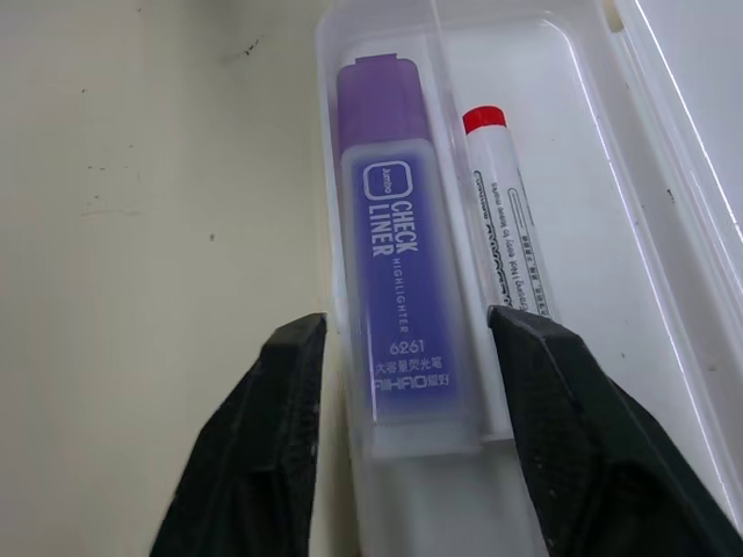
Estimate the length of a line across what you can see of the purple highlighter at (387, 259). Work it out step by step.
True size: about 2.6 cm
Opposite edges: (346, 267), (452, 247)
Apparent size = sqrt((452 - 346)^2 + (267 - 247)^2) = 108 px
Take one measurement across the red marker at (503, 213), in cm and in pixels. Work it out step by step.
True size: about 1.2 cm
Opposite edges: (484, 218), (529, 207)
Apparent size = sqrt((529 - 484)^2 + (218 - 207)^2) = 46 px
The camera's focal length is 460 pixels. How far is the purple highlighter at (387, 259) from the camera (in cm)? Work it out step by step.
Depth = focal length * true size / apparent size = 460 * 2.6 / 108 = 11.1 cm
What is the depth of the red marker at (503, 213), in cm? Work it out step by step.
Depth = focal length * true size / apparent size = 460 * 1.2 / 46 = 12.0 cm
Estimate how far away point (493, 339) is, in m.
0.107
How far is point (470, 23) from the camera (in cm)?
15.3
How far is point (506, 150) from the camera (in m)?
0.128
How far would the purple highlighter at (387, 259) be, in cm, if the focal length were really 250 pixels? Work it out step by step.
Depth = focal length * true size / apparent size = 250 * 2.6 / 108 = 6.0 cm
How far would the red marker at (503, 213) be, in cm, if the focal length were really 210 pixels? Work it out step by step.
Depth = focal length * true size / apparent size = 210 * 1.2 / 46 = 5.5 cm
